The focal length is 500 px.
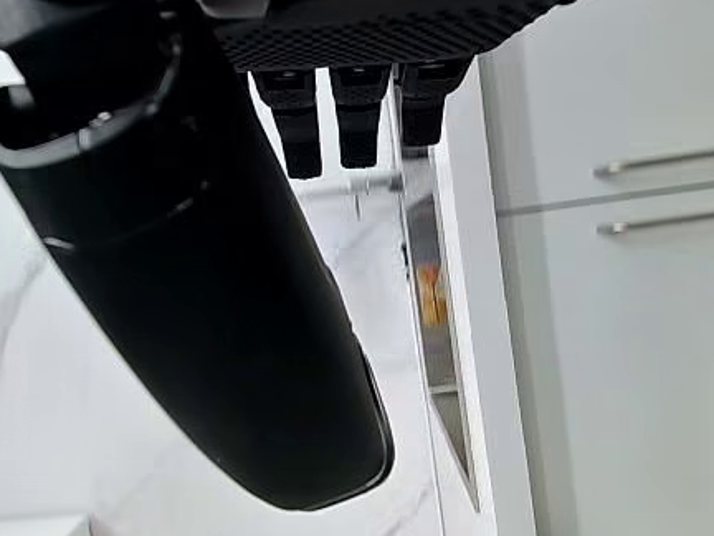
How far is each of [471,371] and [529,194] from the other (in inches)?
7.44

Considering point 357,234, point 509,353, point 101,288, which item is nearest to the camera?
point 101,288

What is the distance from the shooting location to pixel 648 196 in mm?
523

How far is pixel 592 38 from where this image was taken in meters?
0.516

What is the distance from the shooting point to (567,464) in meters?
0.535

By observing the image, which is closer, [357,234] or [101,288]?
[101,288]

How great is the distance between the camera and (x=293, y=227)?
6.8 centimetres

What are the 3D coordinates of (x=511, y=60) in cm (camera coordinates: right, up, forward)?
(15.6, 21.4, 51.4)

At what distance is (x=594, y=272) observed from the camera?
52.7cm

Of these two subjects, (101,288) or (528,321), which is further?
(528,321)

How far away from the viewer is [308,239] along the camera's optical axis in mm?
72

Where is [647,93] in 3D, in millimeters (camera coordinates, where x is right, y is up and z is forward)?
(287, 176, 519)

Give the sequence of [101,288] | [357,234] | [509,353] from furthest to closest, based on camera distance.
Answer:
[357,234]
[509,353]
[101,288]

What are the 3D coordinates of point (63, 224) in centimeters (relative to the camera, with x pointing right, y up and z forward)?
(-3.3, 0.5, 5.3)

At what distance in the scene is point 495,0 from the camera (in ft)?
0.198

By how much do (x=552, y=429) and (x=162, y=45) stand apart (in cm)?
55.9

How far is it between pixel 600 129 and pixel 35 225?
561 mm

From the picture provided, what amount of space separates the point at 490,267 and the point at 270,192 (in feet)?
1.500

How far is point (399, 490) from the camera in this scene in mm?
1053

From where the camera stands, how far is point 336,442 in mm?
86

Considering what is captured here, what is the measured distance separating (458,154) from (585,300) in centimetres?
19.5

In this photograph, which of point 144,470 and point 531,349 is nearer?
point 531,349

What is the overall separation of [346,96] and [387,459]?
0.306ft
